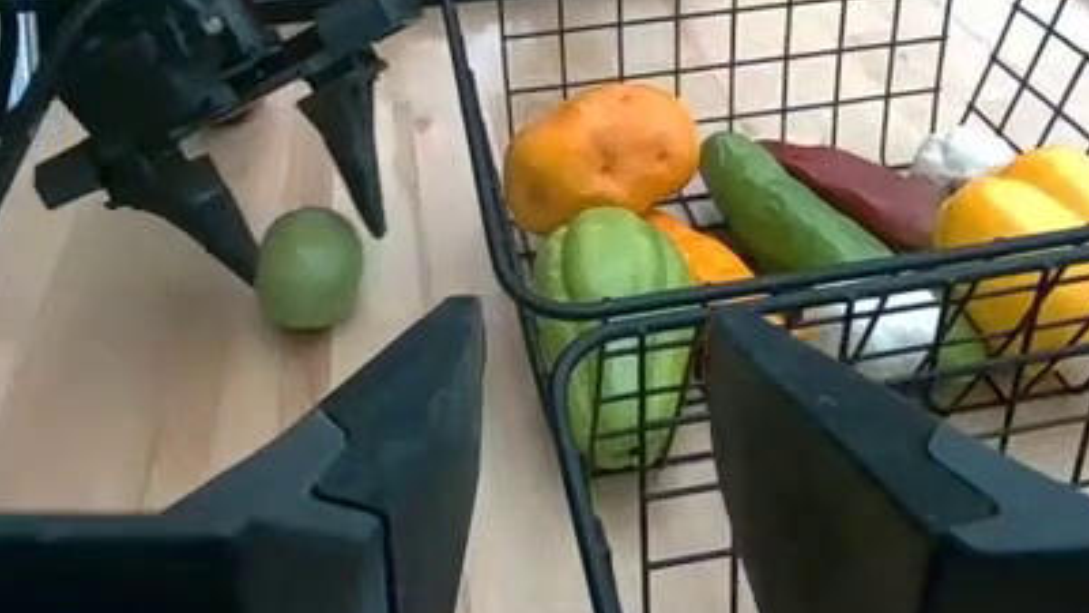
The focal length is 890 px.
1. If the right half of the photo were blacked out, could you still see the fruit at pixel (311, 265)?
Yes.
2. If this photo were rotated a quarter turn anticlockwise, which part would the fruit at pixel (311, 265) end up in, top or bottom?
Bottom.
